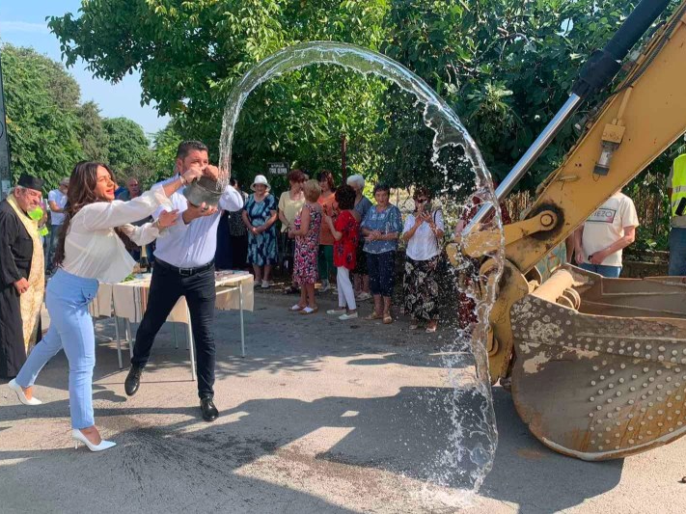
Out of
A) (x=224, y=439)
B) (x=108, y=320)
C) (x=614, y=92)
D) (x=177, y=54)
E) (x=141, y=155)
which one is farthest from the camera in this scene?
(x=141, y=155)

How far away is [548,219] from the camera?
375 cm

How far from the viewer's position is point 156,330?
4.74 meters

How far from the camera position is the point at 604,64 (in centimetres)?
344

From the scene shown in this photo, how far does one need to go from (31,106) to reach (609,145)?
24132 millimetres

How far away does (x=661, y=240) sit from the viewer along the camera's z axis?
27.7ft

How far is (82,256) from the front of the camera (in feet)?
12.6

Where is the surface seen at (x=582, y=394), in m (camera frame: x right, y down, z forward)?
(1.38, 0.79, 3.60)

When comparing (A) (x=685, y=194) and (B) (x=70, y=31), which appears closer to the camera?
(A) (x=685, y=194)

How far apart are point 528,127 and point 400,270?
3.51 meters

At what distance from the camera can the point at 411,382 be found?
526 cm

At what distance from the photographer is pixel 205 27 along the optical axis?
382 inches

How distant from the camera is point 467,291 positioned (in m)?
4.30

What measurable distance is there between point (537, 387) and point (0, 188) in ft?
27.0

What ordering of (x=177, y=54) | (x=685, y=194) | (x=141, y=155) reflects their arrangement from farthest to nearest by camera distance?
1. (x=141, y=155)
2. (x=177, y=54)
3. (x=685, y=194)

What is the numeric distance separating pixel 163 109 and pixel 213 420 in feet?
22.7

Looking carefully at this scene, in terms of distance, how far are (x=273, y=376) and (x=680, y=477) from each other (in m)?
3.19

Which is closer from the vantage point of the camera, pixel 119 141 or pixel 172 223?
pixel 172 223

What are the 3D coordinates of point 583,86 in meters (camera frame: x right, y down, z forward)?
(1.35, -0.96, 3.51)

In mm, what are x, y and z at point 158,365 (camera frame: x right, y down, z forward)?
(-1748, 1034, 5907)

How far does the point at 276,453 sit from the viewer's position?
3.96m

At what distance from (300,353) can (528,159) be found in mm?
3345

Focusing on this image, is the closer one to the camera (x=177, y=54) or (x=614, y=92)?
(x=614, y=92)
